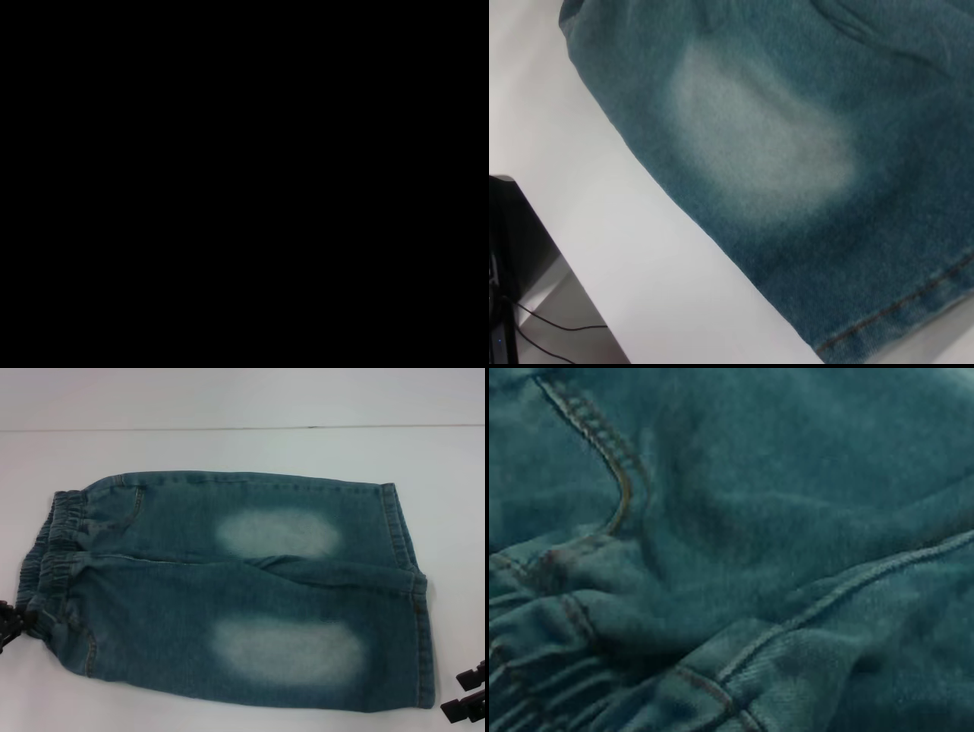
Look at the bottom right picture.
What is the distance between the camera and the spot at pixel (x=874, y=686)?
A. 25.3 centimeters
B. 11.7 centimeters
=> A
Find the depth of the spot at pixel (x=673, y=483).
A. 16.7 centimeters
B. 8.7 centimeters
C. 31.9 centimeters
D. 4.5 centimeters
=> C
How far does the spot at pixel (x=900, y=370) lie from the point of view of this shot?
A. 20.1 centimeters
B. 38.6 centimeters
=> B
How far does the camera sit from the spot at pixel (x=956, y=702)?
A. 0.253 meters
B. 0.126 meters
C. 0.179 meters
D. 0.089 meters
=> A
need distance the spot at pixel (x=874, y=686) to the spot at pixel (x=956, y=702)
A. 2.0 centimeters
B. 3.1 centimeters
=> A
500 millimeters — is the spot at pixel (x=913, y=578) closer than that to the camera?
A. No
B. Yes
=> B
